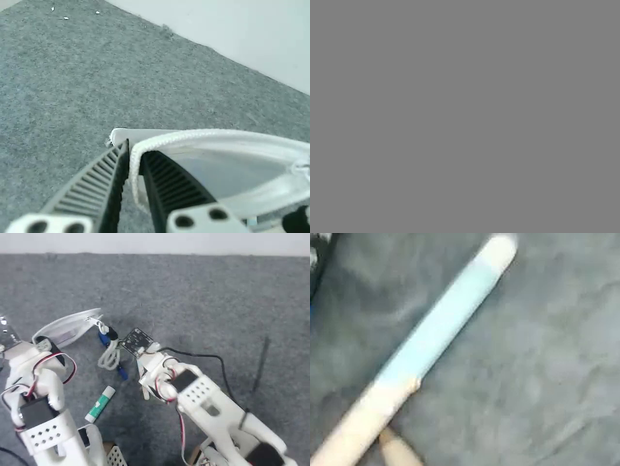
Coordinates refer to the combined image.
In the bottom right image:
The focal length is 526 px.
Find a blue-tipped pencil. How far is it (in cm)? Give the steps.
Position in the image: (408, 369)
Edge pixels: (381, 370), (410, 394)
Size in the image = √((410 - 381)² + (394 - 370)²) = 38 px
True size ≈ 1.3 cm
Distance = focal length · true size / size in the image = 526 · 1.3 / 38 = 18.0 cm
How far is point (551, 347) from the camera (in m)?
0.190
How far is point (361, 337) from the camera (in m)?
0.185
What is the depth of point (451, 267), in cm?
19.1
